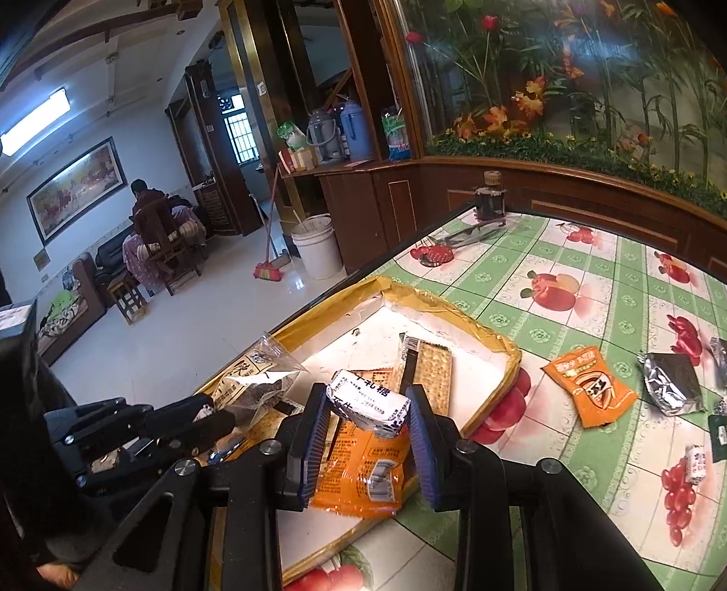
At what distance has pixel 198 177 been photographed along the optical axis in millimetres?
3835

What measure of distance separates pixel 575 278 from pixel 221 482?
0.42m

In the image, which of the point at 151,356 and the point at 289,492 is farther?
the point at 151,356

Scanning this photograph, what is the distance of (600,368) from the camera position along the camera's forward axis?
18.4cm

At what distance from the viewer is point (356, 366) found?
0.915ft

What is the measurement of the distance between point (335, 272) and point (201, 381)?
3.704 ft

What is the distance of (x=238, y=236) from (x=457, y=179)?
312.2 centimetres

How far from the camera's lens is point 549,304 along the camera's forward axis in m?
0.29

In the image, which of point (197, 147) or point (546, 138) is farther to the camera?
point (197, 147)

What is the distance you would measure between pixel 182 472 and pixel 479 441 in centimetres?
20.1

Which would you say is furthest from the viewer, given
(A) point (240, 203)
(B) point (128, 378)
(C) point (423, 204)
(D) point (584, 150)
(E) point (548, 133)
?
(A) point (240, 203)

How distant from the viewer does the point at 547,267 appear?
0.35m

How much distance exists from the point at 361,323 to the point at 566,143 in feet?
3.74

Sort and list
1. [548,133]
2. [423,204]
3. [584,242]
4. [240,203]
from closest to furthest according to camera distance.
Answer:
[584,242], [548,133], [423,204], [240,203]

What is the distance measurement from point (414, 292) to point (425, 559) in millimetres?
238

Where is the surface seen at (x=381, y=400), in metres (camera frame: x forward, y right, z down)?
(0.106, 0.007, 0.040)

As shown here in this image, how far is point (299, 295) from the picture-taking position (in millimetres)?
1925

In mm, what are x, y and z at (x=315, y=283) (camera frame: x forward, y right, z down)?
(1997, -332, -83)

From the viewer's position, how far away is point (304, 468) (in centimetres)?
7.0

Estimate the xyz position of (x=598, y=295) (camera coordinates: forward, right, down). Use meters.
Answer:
(0.276, 0.293, -0.006)

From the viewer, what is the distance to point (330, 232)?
6.145 ft

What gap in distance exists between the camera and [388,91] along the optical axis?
128.1 cm

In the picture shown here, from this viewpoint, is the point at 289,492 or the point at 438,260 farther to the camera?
the point at 438,260
